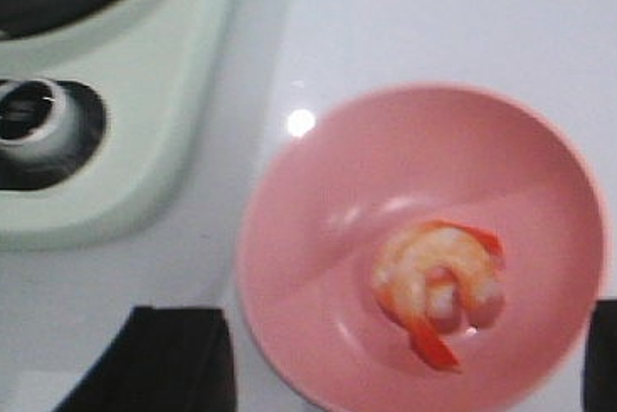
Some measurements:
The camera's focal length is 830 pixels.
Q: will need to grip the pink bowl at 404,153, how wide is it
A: 133 millimeters
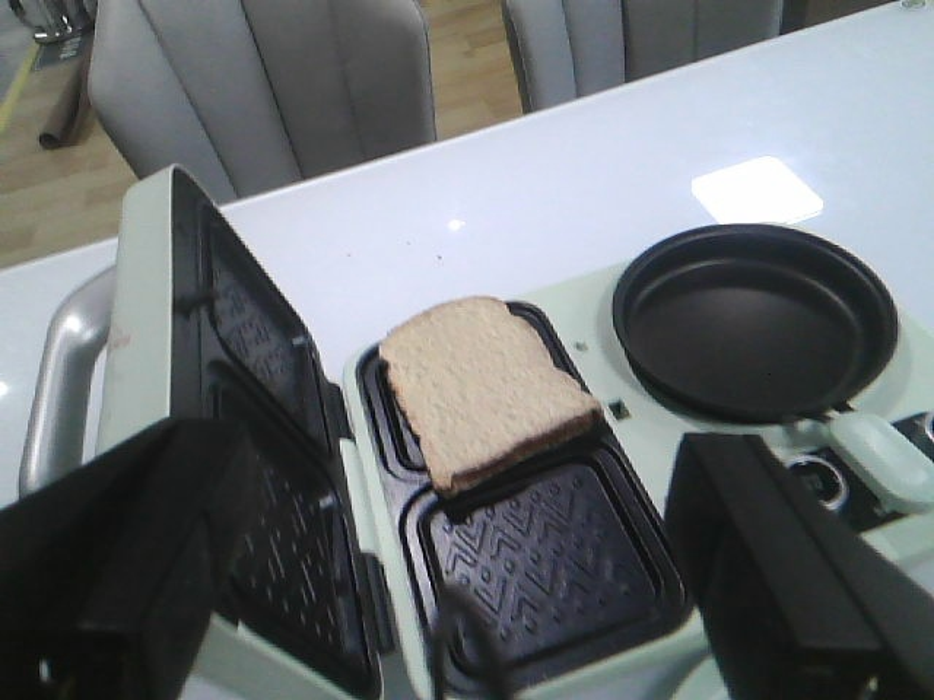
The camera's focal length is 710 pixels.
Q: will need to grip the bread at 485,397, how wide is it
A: 96 millimeters
